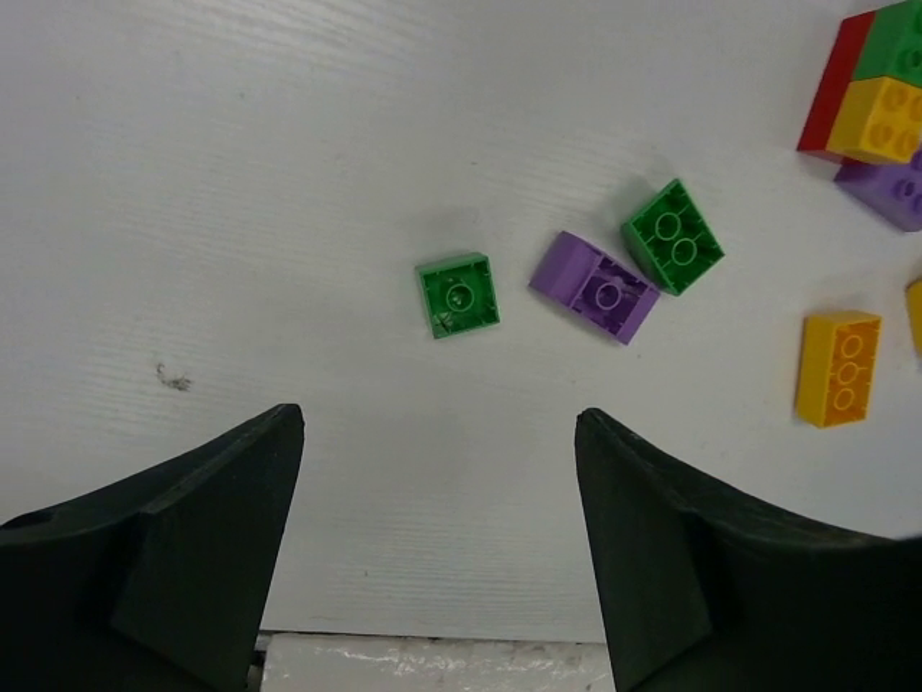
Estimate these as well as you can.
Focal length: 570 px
The approach depth from the fingertips to the green lego @ (670,241) is about 133 mm.
Straight-line range from the fingertips to the corner green brick @ (891,54): 268 mm.
Looking down the gripper's axis, the fingertips are behind the purple lego @ (578,274) by 116 mm.
